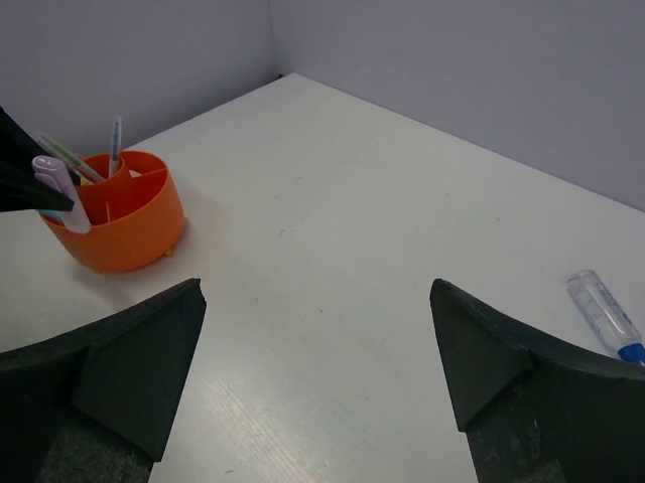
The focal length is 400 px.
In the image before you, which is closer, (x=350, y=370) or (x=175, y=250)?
(x=350, y=370)

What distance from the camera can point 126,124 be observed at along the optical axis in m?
0.726

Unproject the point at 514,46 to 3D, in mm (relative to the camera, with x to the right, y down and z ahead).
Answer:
(250, -262, 535)

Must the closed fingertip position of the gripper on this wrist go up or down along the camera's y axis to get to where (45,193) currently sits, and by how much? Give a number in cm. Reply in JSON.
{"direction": "up", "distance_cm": 5.6}

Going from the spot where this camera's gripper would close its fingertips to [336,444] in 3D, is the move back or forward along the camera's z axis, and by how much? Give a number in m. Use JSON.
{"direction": "forward", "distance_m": 0.199}

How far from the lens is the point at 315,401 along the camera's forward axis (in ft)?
1.229

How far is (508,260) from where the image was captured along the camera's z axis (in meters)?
0.487

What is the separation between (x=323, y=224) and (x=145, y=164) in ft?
0.817

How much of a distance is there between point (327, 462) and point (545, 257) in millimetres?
353

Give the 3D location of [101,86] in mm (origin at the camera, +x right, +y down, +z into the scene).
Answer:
(-391, -260, 665)

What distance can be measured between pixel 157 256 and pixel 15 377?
456 millimetres

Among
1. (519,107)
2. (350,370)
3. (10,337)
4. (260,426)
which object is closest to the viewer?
(260,426)

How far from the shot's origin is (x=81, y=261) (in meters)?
0.470

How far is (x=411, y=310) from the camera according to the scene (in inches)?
17.40

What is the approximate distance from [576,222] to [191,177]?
22.39 inches

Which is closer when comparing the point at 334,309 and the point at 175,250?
the point at 334,309

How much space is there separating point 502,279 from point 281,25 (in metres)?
0.690

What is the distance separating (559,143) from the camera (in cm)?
56.4

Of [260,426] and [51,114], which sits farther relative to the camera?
[51,114]

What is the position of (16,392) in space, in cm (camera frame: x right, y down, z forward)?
(-5.0, 2.5, 6.2)

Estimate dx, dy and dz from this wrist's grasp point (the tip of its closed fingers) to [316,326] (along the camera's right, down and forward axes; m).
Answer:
(-0.010, 0.077, 0.283)

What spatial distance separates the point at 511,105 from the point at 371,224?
0.924ft

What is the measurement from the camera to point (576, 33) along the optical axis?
18.81 inches

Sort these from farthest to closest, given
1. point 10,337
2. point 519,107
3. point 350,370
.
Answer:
point 519,107
point 10,337
point 350,370

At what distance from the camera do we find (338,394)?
37.9 cm

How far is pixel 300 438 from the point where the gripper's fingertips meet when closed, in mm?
259

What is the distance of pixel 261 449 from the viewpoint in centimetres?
34.7
